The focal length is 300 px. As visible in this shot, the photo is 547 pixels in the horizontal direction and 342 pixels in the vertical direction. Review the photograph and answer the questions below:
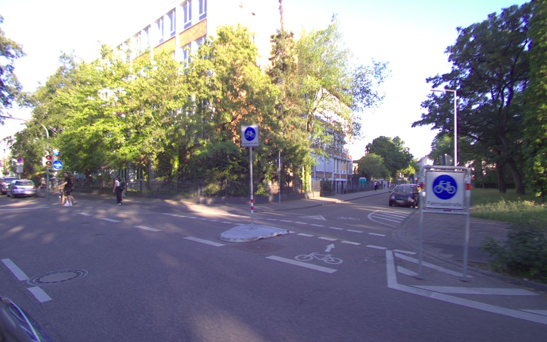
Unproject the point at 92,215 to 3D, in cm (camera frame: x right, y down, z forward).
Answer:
(-780, 185, 1272)

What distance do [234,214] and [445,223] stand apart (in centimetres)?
862

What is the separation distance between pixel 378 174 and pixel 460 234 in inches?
2487

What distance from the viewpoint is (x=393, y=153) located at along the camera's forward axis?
74.2 m

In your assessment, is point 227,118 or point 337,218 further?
point 227,118

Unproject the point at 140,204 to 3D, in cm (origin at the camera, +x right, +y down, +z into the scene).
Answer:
(-779, 194, 1743)

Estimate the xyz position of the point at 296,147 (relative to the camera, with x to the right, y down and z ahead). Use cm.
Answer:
(149, -154, 1979)

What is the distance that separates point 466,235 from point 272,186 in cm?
1582

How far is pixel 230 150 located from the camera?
667 inches

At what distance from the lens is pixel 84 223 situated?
10257 millimetres

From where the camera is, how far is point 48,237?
7.69 m

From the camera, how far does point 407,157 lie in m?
76.3

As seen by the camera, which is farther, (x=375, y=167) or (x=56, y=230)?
(x=375, y=167)

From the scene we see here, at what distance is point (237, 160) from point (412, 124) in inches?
875

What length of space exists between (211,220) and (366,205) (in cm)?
1273

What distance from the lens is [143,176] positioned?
31266 mm

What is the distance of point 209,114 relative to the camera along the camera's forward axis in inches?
813

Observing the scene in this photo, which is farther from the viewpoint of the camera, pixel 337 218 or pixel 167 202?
pixel 167 202

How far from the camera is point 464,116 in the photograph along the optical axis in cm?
2800

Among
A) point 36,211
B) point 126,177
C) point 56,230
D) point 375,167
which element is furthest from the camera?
point 375,167

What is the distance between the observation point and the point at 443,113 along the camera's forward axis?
93.2 feet

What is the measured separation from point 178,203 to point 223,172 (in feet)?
11.4

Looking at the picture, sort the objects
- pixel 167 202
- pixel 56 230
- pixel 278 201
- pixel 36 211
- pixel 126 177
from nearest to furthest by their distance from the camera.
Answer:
pixel 56 230
pixel 36 211
pixel 167 202
pixel 278 201
pixel 126 177
